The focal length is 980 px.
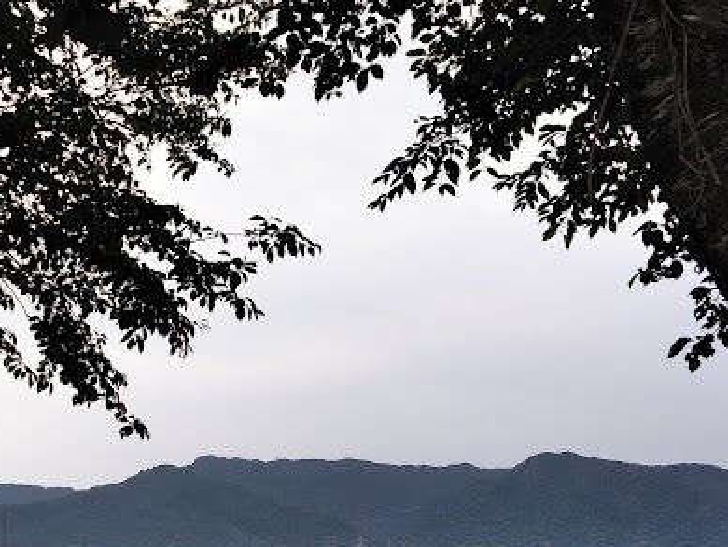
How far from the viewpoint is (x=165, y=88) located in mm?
10724

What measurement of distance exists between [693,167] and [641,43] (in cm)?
52

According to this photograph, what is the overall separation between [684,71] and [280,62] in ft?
16.2

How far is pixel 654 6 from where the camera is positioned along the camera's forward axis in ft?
11.0

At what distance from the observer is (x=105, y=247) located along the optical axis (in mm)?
8676

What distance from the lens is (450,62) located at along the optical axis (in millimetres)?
8421

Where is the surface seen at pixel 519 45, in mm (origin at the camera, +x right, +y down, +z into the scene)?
(877, -1314, 5833)

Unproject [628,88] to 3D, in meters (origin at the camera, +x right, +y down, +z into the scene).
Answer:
(0.86, -0.61, 3.41)

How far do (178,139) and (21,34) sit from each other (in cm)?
341

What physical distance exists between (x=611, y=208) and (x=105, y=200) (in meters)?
4.47

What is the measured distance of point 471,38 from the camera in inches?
320

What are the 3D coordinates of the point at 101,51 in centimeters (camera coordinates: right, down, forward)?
(-78, -67, 286)

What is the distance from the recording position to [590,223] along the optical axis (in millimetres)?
8341

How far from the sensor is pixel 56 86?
968 cm

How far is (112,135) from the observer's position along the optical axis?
32.7 feet

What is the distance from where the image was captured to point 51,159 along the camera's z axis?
933 cm
